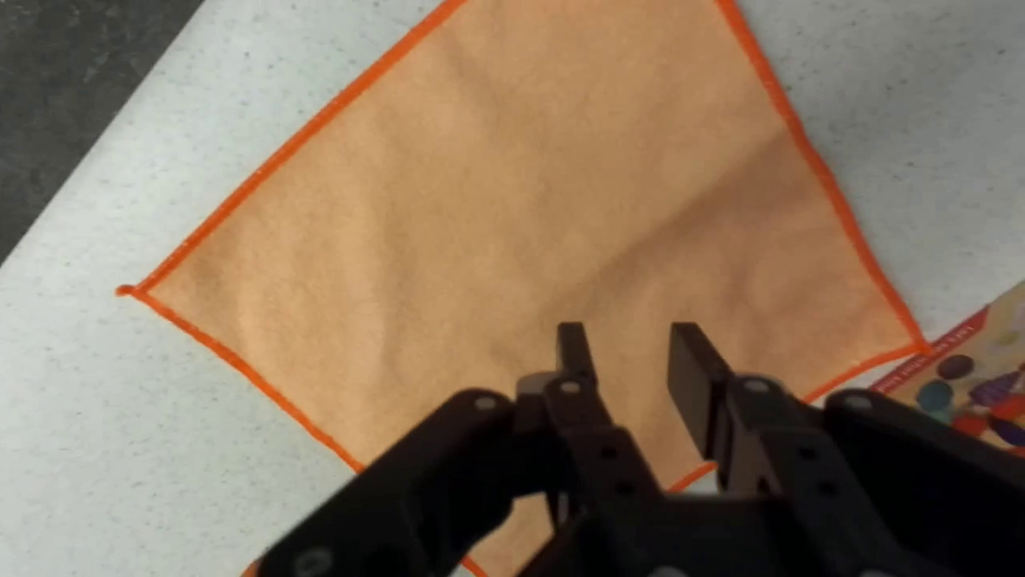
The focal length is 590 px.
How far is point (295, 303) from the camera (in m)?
0.28
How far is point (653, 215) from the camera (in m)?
0.27
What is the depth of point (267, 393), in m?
0.29
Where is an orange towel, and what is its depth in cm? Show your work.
Pixel: (513, 215)
Edges: (282, 407), (793, 113)
Apparent size = sqrt((793 - 282)^2 + (407 - 113)^2) = 590 px
Physical size: about 27.9 cm
Distance = focal length * physical size / apparent size = 590 * 27.9 / 590 = 27.9 cm
